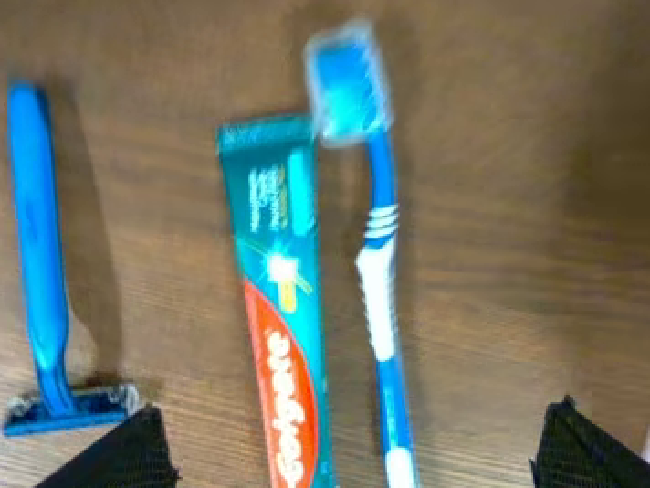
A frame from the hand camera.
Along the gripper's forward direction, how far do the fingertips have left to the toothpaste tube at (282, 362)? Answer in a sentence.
The axial distance from the jaws to the toothpaste tube at (282, 362) is 8.1 centimetres.
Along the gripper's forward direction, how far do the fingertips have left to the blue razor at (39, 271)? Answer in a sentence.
The axial distance from the jaws to the blue razor at (39, 271) is 9.1 centimetres.
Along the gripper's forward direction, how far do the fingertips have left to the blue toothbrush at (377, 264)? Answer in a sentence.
The axial distance from the jaws to the blue toothbrush at (377, 264) is 10.2 centimetres.
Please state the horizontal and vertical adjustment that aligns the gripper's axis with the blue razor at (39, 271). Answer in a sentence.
Aligning the claw with the blue razor at (39, 271) in the gripper frame takes 10.1 centimetres to the left and 2.2 centimetres down.
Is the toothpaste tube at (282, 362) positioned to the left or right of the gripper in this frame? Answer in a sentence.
With respect to the fingers, the toothpaste tube at (282, 362) is located on the left.
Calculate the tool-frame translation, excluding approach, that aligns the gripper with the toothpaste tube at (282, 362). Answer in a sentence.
Aligning the claw with the toothpaste tube at (282, 362) in the tool frame takes 2.4 centimetres to the left and 5.0 centimetres down.
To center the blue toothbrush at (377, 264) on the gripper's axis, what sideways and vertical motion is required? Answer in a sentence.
To line the gripper up with the blue toothbrush at (377, 264) in its own frame, it should move 0.6 centimetres to the right and 2.6 centimetres down.
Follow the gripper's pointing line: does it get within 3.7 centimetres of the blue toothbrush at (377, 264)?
Yes
